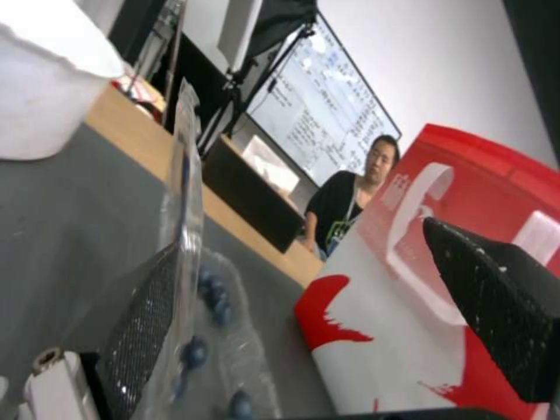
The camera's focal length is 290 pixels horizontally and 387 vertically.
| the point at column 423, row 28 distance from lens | 8.8 feet. |
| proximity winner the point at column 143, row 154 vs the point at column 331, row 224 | The point at column 143, row 154. |
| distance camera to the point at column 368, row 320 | 1.1 feet. |
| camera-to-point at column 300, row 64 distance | 8.0 feet. |
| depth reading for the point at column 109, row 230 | 0.9 feet. |
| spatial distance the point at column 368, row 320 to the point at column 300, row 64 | 7.7 feet. |
